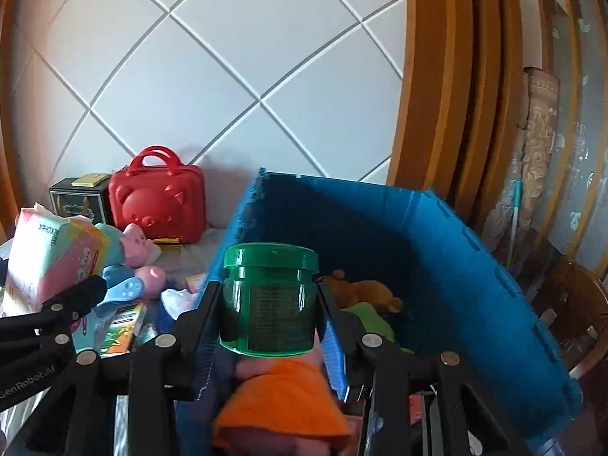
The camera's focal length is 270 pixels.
Side to side, the width of the green jar is about 3.9 centimetres.
Between the orange cloth and the green jar, the greater distance from the camera belongs to the orange cloth.
